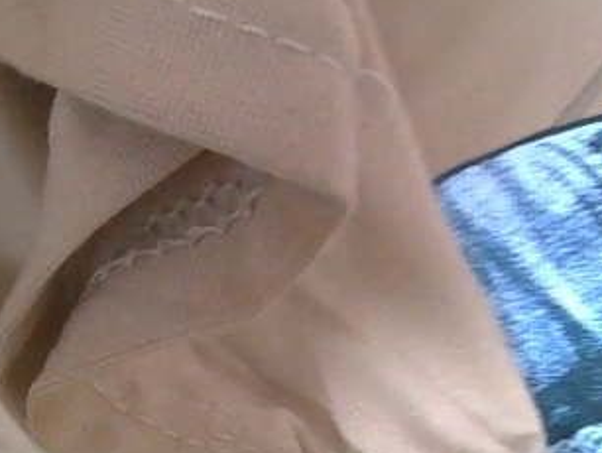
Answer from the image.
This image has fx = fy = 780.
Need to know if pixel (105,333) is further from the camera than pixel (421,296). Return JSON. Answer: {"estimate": false}
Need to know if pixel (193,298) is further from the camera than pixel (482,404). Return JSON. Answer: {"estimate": false}
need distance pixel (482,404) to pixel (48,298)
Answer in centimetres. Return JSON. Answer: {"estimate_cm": 6.9}
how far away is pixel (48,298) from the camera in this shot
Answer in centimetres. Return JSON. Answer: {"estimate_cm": 9.6}
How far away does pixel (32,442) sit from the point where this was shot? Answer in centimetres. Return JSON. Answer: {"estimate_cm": 10.4}
